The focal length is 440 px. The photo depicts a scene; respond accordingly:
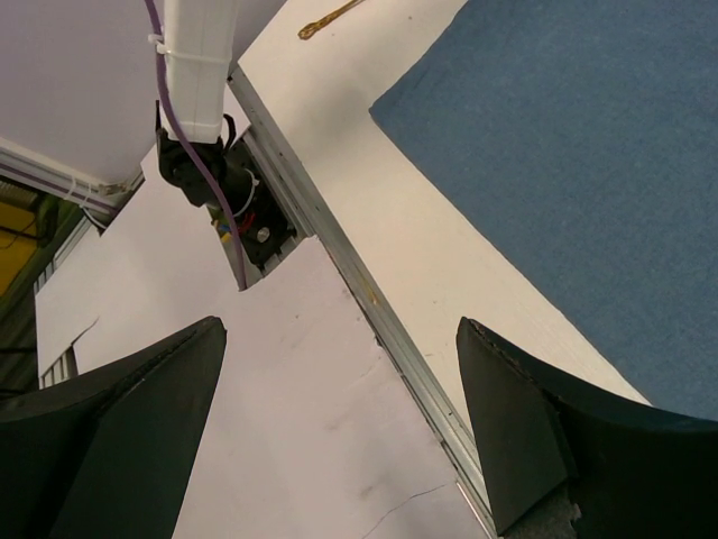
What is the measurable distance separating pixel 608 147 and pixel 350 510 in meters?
0.364

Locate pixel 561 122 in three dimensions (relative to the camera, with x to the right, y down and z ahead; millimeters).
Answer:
(170, -129, 366)

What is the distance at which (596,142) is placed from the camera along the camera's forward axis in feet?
1.135

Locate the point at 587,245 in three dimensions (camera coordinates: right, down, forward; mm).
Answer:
(172, -23, 329)

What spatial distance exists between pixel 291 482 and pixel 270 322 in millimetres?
167

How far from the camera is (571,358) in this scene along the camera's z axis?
0.315m

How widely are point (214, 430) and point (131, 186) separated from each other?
0.507m

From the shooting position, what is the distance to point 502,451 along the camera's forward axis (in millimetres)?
104

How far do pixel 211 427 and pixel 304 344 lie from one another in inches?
6.27

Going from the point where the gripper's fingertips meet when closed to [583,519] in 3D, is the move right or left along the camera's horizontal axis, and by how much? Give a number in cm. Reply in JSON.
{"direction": "right", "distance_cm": 4.3}

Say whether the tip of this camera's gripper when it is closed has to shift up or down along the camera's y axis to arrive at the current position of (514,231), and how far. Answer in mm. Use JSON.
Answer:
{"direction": "up", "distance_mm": 53}

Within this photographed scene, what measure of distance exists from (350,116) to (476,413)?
0.454m

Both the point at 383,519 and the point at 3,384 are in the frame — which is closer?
the point at 383,519

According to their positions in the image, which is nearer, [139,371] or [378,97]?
[139,371]

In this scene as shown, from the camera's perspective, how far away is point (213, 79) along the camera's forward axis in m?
0.401

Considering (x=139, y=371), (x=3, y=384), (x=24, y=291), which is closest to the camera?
(x=139, y=371)

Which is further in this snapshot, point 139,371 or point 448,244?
point 448,244

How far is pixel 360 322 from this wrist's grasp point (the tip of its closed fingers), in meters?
0.275

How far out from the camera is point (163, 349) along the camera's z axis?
10.7cm

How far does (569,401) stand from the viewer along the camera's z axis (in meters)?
0.078

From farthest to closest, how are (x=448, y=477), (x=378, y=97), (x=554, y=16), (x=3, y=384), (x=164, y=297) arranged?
(x=3, y=384) > (x=164, y=297) > (x=378, y=97) > (x=554, y=16) > (x=448, y=477)

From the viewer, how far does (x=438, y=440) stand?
1.147 ft

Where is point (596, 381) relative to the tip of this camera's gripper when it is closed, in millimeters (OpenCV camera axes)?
(171, 56, 153)

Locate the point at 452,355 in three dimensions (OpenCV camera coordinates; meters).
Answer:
(0.078, 0.066, 0.368)

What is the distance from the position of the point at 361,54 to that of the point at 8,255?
3.673m

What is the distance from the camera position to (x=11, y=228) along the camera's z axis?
3.131 meters

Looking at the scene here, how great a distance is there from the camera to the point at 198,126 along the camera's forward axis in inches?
17.04
